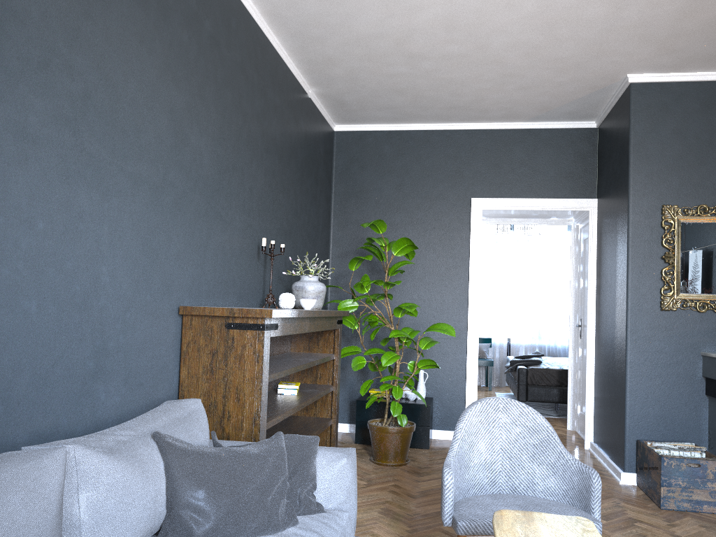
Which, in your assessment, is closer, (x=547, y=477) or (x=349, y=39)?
(x=547, y=477)

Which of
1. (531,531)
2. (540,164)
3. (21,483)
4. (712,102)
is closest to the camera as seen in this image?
(21,483)

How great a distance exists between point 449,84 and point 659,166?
66.8 inches

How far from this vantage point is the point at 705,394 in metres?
4.42

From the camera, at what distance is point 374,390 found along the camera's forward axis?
566 centimetres

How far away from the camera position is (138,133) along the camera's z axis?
8.28 feet

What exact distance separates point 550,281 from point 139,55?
867 cm

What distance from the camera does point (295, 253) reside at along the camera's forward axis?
16.1 ft

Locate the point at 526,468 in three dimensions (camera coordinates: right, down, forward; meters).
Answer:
(0.74, 0.83, 2.71)

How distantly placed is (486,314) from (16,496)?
9337mm

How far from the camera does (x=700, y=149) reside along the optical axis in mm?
4519

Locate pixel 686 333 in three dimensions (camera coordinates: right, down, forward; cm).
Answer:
(237, 40, 447)

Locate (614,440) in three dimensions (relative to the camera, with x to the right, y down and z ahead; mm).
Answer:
(1983, 1248, 4785)

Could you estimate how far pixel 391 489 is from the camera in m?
4.10

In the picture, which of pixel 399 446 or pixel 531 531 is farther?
pixel 399 446

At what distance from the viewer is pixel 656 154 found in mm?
4569

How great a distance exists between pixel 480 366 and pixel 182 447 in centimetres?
864

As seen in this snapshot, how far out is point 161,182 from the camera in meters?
2.72

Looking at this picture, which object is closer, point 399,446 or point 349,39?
point 349,39

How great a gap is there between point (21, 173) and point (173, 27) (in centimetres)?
124

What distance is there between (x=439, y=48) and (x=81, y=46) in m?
2.74

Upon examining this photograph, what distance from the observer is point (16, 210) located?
185 cm

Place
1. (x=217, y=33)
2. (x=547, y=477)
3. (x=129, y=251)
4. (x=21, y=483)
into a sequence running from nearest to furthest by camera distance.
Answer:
(x=21, y=483) < (x=129, y=251) < (x=547, y=477) < (x=217, y=33)
